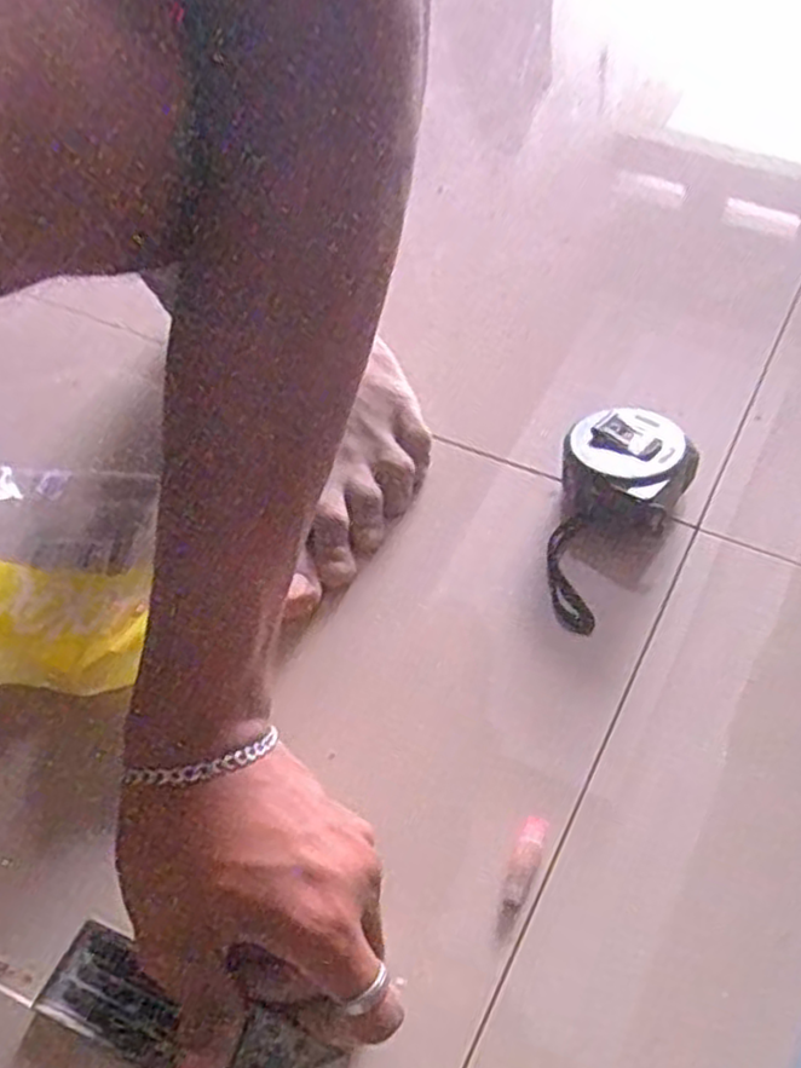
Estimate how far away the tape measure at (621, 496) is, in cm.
42.6
